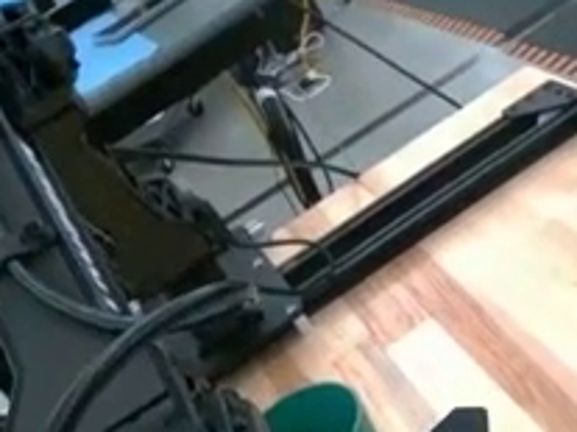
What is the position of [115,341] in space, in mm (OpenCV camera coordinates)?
(-57, 43, 321)

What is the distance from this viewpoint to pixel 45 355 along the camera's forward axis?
338 millimetres

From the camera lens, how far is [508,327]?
66.0cm

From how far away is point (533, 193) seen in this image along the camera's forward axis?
0.797 meters

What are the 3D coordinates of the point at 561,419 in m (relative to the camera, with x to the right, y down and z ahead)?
(0.175, 0.130, 0.551)

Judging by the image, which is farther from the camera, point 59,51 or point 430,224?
point 430,224

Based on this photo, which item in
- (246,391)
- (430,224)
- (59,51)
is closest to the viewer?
(59,51)

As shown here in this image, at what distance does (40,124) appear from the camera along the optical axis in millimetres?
448

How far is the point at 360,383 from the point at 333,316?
0.113 m

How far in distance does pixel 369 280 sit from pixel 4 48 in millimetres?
457

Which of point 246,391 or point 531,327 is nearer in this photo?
point 531,327

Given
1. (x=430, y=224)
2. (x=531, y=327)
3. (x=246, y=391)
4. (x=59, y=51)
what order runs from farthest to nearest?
(x=430, y=224) → (x=246, y=391) → (x=531, y=327) → (x=59, y=51)

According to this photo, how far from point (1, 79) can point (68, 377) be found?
0.146 m

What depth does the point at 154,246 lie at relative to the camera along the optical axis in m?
0.695

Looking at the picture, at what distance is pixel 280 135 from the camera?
1832 millimetres

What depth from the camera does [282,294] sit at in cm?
81.9

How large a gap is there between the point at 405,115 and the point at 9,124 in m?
3.259

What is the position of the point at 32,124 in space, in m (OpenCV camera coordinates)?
(-0.109, -0.039, 0.430)

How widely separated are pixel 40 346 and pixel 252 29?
102.0 cm

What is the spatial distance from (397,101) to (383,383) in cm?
315.0

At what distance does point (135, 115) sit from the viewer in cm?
127.8

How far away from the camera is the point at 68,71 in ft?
1.515
